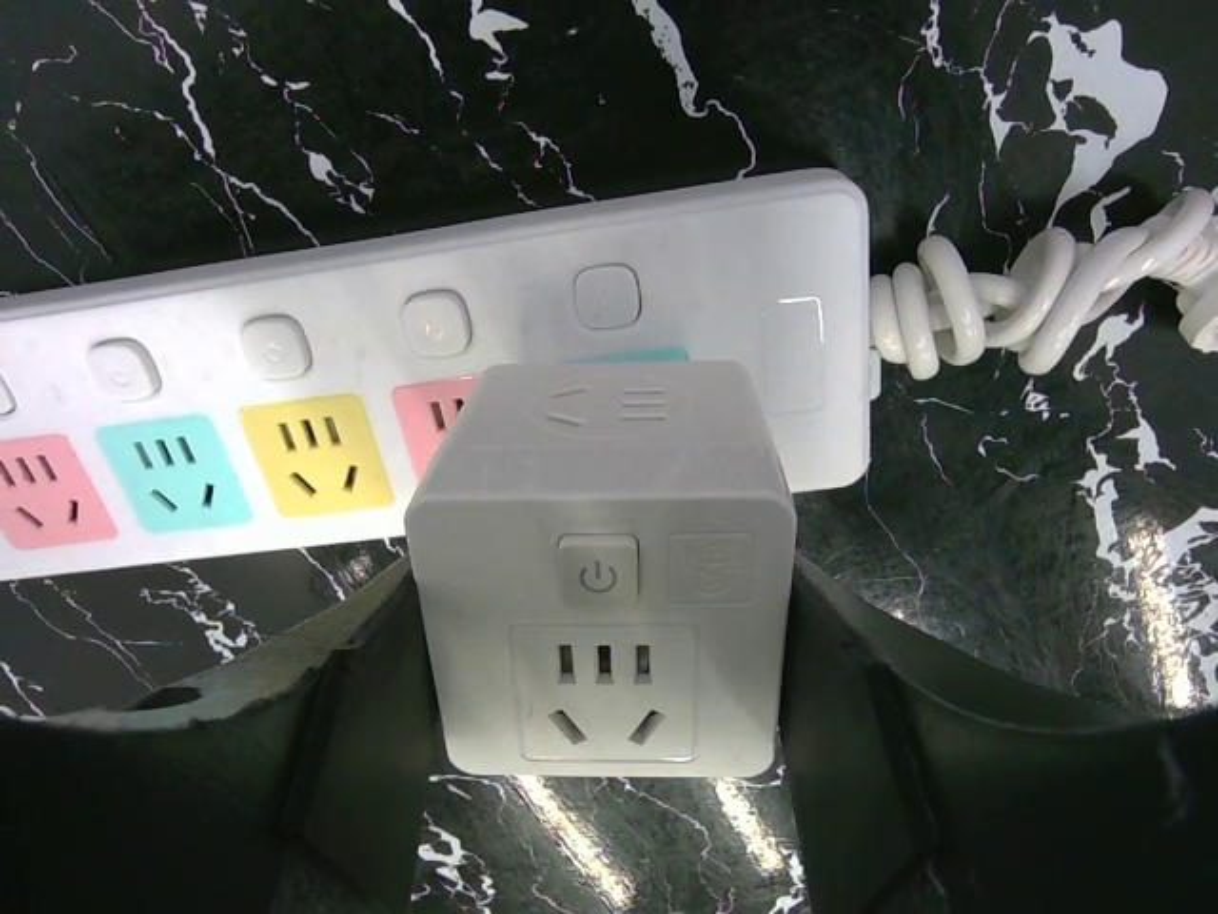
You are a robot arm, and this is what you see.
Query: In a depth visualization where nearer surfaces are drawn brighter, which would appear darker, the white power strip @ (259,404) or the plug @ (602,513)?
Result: the white power strip
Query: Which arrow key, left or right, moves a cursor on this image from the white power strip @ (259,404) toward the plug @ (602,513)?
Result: right
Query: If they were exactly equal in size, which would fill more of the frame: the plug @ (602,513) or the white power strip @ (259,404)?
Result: the plug
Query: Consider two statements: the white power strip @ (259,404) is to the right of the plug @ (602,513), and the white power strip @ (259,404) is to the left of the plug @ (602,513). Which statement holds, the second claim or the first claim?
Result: the second claim
